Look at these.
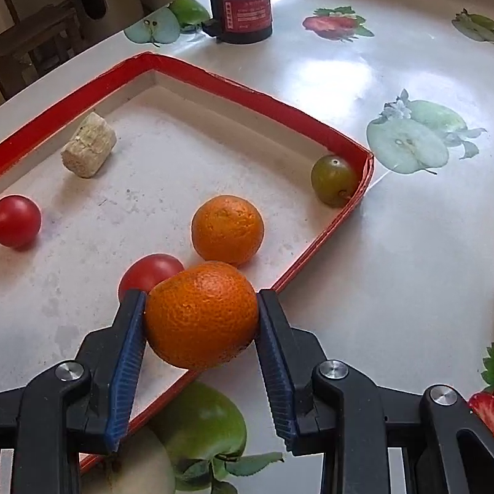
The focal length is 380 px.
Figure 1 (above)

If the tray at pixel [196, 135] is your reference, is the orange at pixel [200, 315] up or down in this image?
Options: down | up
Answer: down
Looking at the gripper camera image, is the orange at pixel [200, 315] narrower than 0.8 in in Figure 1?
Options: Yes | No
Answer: No
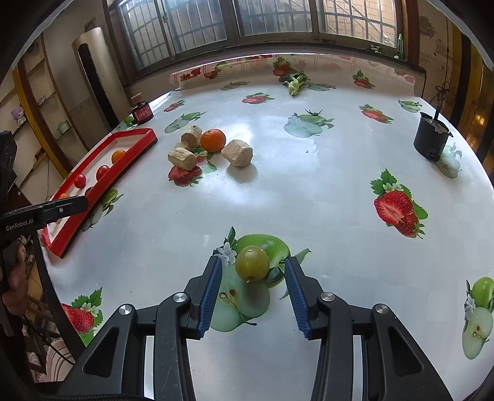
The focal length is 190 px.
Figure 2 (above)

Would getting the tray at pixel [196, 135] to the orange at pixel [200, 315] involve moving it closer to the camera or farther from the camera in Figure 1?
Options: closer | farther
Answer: closer
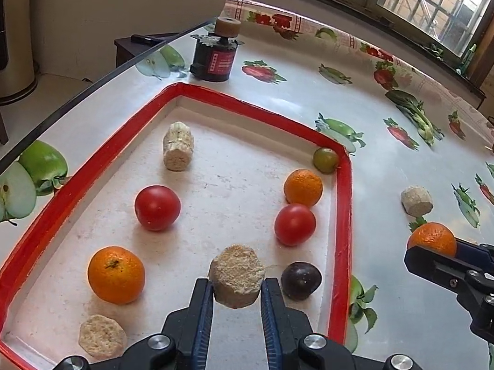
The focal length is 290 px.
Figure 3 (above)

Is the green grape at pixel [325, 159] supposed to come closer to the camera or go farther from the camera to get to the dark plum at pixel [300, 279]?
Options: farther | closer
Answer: closer
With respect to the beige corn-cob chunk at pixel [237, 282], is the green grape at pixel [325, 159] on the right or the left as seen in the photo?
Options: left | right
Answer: right
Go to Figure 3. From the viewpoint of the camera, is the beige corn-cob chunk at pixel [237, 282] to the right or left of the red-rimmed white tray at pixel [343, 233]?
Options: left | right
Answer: left
